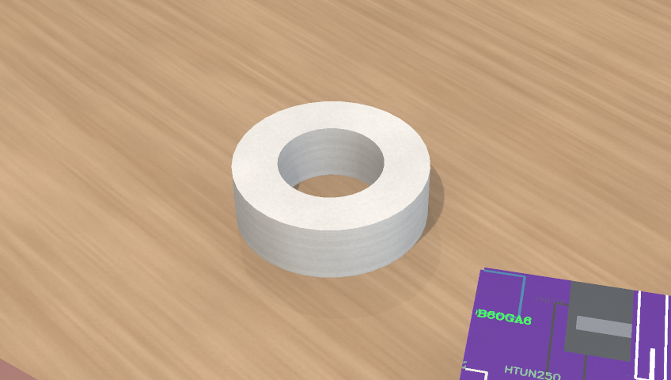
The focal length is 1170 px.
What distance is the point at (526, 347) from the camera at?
Approx. 11.2 inches
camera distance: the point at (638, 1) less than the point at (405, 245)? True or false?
False
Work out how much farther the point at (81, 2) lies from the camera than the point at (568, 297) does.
Approx. 6.0 inches
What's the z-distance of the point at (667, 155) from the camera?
Approx. 14.9 inches
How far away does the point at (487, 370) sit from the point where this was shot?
Approx. 11.0 inches
